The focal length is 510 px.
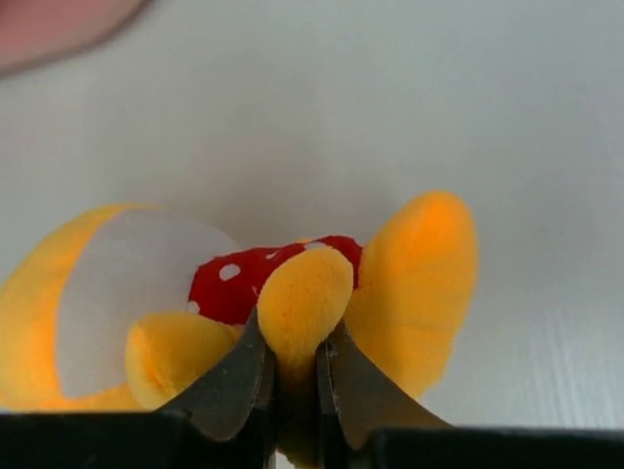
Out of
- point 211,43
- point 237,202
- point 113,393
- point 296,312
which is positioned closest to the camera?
point 296,312

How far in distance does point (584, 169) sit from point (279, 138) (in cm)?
15.5

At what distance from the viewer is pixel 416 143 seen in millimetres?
266

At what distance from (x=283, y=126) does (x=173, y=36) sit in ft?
0.317

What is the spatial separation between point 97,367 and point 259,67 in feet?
0.656

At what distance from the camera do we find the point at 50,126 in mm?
323

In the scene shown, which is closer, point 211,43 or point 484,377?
point 484,377

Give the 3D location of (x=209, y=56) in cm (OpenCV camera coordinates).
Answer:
(-6.0, -10.5, 30.5)

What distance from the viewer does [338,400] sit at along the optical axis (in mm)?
81

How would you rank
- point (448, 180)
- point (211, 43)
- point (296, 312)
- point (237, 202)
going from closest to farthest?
point (296, 312)
point (448, 180)
point (237, 202)
point (211, 43)

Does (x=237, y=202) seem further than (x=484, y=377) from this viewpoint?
Yes

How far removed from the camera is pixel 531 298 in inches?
9.40

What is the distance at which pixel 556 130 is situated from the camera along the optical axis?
0.825 ft

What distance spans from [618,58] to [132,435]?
290mm

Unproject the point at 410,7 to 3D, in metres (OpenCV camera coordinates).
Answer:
(0.054, -0.124, 0.282)

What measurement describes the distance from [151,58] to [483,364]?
0.845 ft

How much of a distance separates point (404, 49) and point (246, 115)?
0.094 m

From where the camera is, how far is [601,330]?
9.03 inches

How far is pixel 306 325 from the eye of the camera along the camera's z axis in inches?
4.39

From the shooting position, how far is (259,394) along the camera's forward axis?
0.276ft

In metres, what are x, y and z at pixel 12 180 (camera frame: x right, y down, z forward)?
(-0.189, -0.034, 0.322)

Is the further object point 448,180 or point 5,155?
point 5,155

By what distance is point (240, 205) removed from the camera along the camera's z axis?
0.925 feet
